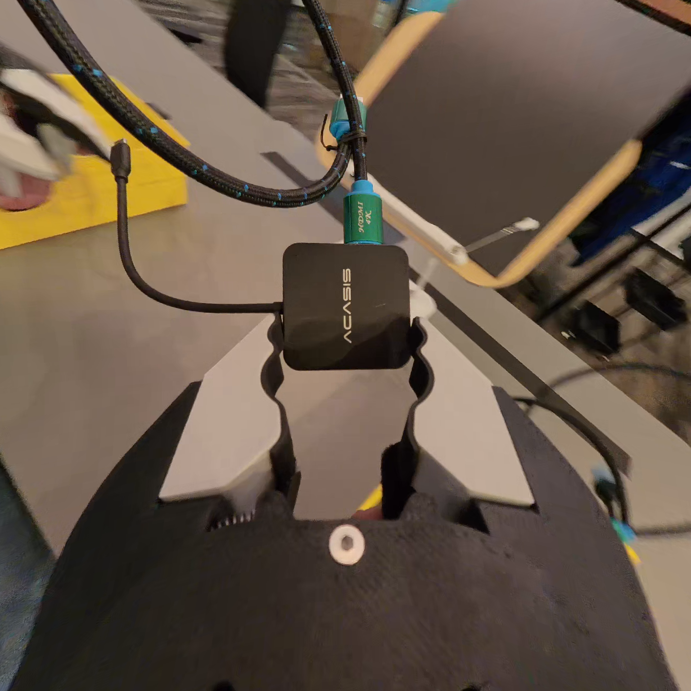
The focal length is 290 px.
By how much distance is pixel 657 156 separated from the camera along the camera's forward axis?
1389mm

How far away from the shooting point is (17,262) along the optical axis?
36.6 centimetres

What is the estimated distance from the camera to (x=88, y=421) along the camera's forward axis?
0.969ft

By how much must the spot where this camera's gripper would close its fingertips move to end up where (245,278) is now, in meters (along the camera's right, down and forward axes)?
(-0.159, -0.092, 0.308)

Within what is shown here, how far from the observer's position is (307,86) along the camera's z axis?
2.99m

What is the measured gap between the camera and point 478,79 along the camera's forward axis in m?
0.36

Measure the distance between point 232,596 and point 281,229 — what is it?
1.907ft

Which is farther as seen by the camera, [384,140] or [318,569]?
[384,140]

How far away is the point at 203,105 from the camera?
0.73 meters

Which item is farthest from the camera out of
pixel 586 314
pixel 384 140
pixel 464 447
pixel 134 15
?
pixel 586 314

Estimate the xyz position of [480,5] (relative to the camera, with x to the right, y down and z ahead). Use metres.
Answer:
(0.172, -0.435, 0.371)

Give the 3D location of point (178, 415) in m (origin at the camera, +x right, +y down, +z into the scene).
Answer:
(-0.045, 0.019, 0.079)

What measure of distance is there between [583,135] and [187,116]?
0.79 meters

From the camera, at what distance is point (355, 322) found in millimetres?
135

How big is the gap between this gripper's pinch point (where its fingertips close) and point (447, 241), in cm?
25.2

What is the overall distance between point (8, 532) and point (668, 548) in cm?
78.0

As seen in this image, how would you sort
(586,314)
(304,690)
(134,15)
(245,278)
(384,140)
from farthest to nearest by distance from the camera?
1. (586,314)
2. (134,15)
3. (245,278)
4. (384,140)
5. (304,690)

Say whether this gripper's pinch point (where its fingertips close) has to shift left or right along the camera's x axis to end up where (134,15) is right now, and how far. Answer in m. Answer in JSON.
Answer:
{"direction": "left", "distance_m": 0.682}

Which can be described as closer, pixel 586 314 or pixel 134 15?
pixel 134 15

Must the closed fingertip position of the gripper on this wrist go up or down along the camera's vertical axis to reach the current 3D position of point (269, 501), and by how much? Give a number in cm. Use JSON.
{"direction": "down", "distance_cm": 4.7}

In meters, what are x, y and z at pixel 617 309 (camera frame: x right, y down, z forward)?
(2.107, -0.278, 2.249)

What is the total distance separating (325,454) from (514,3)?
2.008ft

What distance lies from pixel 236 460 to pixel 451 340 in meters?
0.50

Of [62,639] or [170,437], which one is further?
[170,437]

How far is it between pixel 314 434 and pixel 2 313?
14.96 inches

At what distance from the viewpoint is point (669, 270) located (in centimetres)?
298.0

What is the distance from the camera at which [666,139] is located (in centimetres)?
135.4
